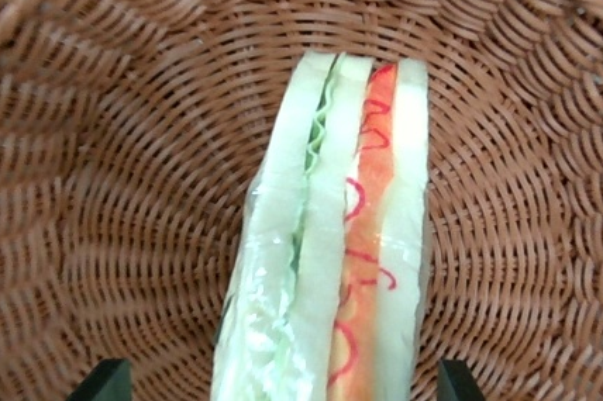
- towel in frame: 0
- basket position in the image: (45, 175)
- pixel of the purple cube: not in view
